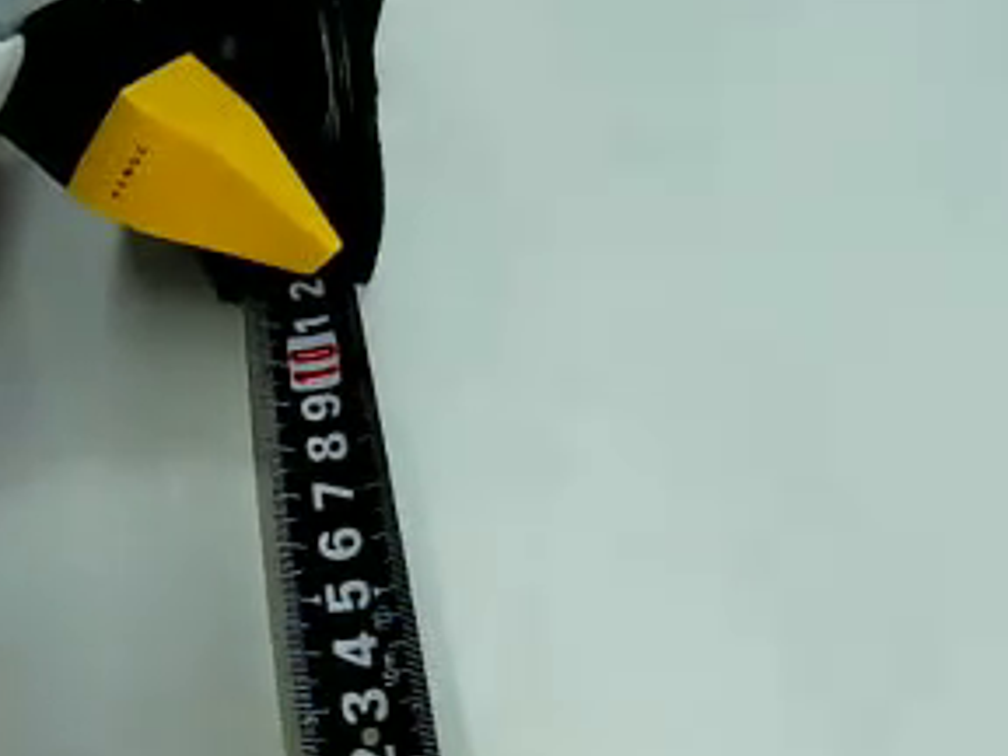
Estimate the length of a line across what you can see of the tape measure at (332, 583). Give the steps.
Physical size ≈ 2.2 cm
Endpoints: (273, 594), (404, 572)
Apparent size = sqrt((404 - 273)^2 + (594 - 572)^2) = 133 px
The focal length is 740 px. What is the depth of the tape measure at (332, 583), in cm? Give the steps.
Distance from the camera = focal length * physical size / apparent size = 740 * 2.2 / 133 = 12.2 cm
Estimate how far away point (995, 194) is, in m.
0.180
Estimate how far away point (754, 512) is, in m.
0.145
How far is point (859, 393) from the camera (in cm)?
15.4
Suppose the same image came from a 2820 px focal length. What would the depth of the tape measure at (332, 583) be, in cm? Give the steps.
Distance from the camera = focal length * physical size / apparent size = 2820 * 2.2 / 133 = 46.6 cm
